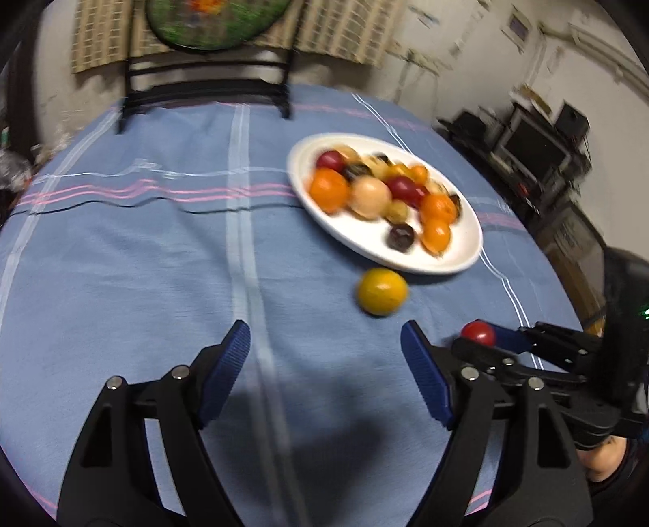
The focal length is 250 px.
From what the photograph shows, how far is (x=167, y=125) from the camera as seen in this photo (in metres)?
0.321

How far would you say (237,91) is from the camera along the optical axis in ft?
1.329

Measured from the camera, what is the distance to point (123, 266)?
0.164 m

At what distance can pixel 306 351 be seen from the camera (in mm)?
167

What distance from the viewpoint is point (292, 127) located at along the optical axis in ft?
1.336

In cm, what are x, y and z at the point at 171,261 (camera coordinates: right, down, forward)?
(-12.3, 0.4, 17.6)

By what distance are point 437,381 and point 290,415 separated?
107 mm

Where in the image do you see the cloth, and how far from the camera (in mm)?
(162,264), 173 mm

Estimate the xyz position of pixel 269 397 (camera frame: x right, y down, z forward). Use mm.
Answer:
(-35, 91, 141)

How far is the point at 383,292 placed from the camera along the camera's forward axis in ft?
0.604

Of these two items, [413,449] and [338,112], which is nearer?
[413,449]

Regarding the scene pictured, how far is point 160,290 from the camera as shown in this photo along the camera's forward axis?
0.164m

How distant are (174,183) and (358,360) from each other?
267mm

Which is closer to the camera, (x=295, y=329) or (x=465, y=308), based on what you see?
(x=295, y=329)

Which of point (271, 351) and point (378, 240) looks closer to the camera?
point (271, 351)

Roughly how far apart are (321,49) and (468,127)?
2.718 feet

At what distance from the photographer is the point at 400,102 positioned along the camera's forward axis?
1.102 meters

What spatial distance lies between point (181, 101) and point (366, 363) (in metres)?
0.592
